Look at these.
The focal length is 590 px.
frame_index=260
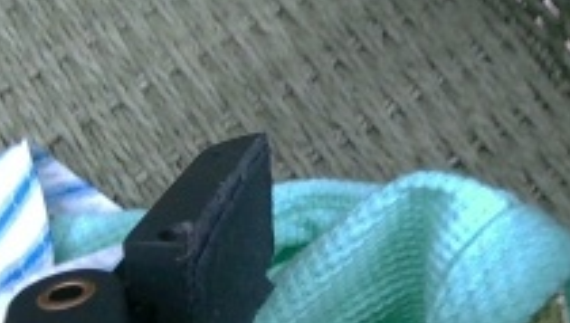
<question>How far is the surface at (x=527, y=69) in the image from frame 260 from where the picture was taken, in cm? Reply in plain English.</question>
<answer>The camera is separated from the surface at (x=527, y=69) in the image from frame 260 by 18.0cm.</answer>
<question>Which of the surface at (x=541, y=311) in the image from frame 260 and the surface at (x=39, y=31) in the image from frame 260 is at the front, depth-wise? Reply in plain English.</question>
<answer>The surface at (x=541, y=311) in the image from frame 260 and the surface at (x=39, y=31) in the image from frame 260 differ in depth, and the closer of them is the surface at (x=541, y=311) in the image from frame 260.</answer>
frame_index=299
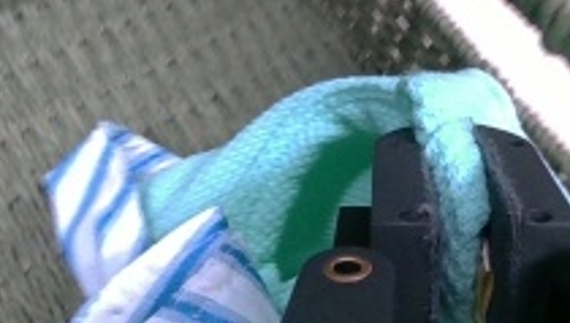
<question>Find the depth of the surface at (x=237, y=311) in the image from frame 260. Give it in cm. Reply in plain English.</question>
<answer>The surface at (x=237, y=311) in the image from frame 260 is at a depth of 8.7cm.</answer>
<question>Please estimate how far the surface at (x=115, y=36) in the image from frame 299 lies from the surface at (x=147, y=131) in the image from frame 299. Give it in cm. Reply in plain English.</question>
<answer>Straight-line distance, the surface at (x=115, y=36) in the image from frame 299 to the surface at (x=147, y=131) in the image from frame 299: 4.9cm.</answer>
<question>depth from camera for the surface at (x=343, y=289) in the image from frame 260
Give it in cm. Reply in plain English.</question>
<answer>The estimated depth of the surface at (x=343, y=289) in the image from frame 260 from the camera is 12.3cm.</answer>
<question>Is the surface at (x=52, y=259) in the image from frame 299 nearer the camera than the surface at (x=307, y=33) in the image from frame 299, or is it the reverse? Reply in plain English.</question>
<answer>Between the surface at (x=52, y=259) in the image from frame 299 and the surface at (x=307, y=33) in the image from frame 299, the one that comes first in depth is the surface at (x=52, y=259) in the image from frame 299.</answer>
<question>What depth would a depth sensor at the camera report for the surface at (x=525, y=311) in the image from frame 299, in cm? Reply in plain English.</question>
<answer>In camera coordinates, the surface at (x=525, y=311) in the image from frame 299 has a depth of 7.5cm.</answer>
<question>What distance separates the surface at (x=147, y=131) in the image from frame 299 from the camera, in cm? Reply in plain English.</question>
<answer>The surface at (x=147, y=131) in the image from frame 299 sits 24.6cm from the camera.</answer>
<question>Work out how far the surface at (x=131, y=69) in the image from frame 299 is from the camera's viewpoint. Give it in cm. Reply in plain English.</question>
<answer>The surface at (x=131, y=69) in the image from frame 299 sits 25.8cm from the camera.</answer>
